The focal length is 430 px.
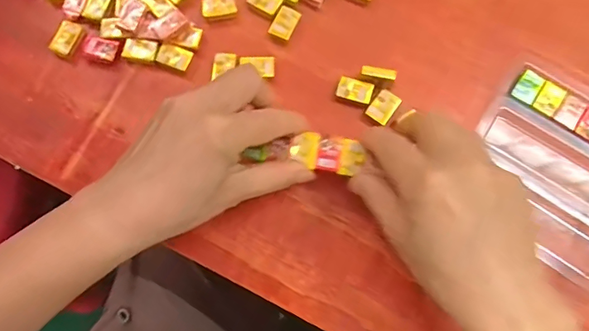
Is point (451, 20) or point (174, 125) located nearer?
point (174, 125)

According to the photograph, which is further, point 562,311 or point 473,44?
point 473,44

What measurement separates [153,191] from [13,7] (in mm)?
232

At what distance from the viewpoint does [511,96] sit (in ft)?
1.045

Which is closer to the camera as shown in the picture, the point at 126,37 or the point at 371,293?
the point at 371,293

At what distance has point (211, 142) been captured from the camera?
0.225 meters

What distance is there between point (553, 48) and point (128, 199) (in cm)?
31.9

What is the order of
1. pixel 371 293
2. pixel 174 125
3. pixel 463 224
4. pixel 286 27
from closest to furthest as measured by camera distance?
pixel 463 224 → pixel 174 125 → pixel 371 293 → pixel 286 27

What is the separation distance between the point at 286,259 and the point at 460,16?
0.232 m

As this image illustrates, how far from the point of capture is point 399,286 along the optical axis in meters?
0.295

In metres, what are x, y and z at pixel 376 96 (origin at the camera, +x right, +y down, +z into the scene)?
(0.061, -0.052, 0.320)

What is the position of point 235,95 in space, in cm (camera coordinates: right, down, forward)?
(-3.4, -4.1, 25.0)

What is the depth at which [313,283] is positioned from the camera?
11.75 inches

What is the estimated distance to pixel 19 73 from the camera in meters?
0.330

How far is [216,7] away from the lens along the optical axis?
1.092 feet

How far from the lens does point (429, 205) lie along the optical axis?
0.214 meters

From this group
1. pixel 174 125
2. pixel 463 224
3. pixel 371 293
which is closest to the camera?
pixel 463 224

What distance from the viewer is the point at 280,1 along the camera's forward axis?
33.6cm

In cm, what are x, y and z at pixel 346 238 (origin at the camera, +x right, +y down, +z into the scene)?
(3.7, 5.1, 30.2)

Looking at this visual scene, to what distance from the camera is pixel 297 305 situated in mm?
296

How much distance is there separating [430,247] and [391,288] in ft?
0.293

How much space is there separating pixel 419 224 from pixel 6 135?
300 mm

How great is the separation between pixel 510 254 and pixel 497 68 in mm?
171
